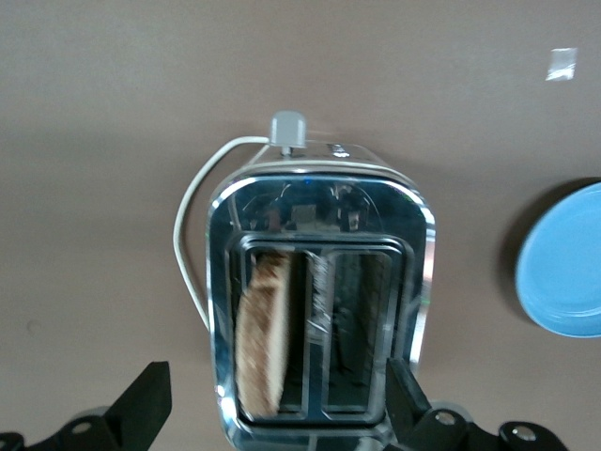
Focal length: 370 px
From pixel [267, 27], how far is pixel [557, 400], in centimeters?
Best guess: 60.6 cm.
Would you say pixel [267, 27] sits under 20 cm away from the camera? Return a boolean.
false
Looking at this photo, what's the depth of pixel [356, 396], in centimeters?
About 29.4 cm from the camera.
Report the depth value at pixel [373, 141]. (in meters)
About 0.391 m from the camera.
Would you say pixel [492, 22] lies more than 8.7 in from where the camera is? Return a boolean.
true
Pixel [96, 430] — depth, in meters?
0.101 m.
